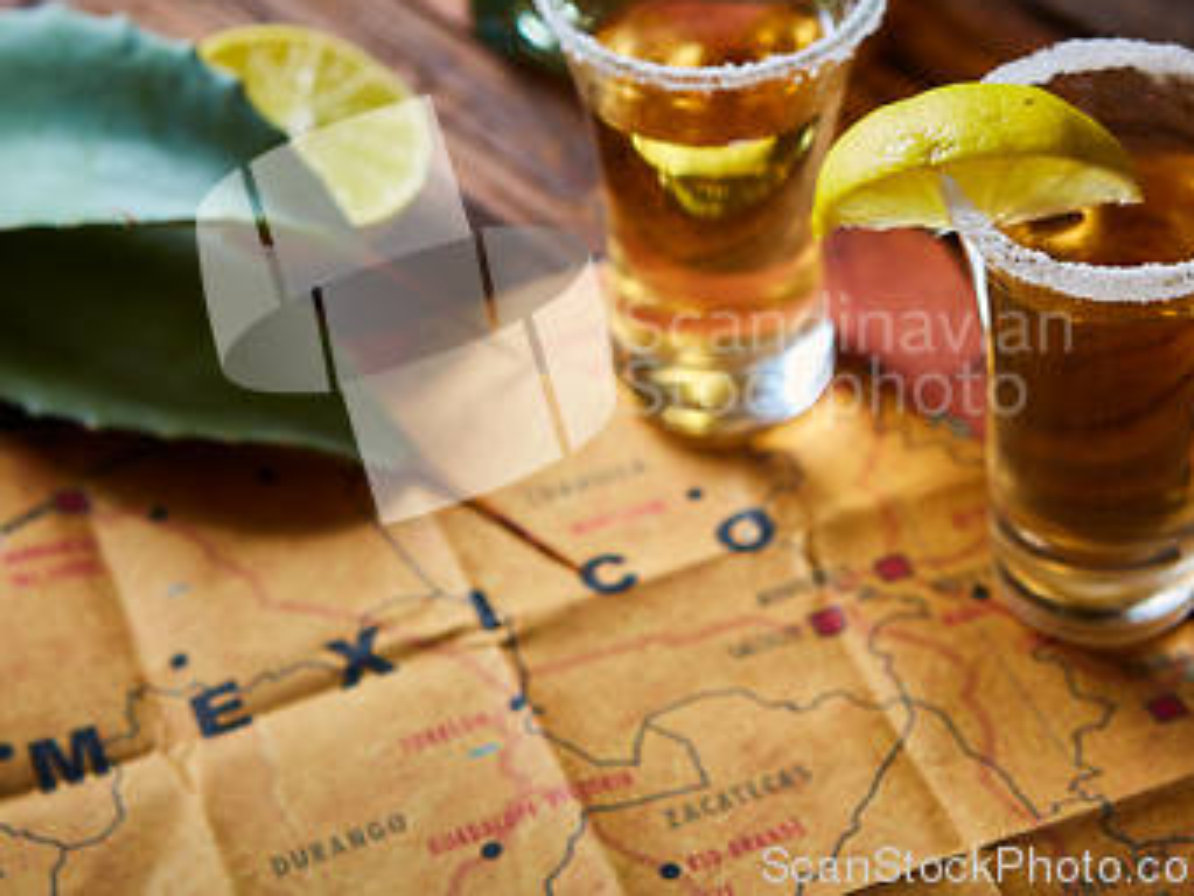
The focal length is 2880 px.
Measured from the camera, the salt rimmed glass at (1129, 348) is 40 cm away.
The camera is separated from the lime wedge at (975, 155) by 39 cm.
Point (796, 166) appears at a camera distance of 45 cm.
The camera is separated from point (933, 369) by 48 cm.
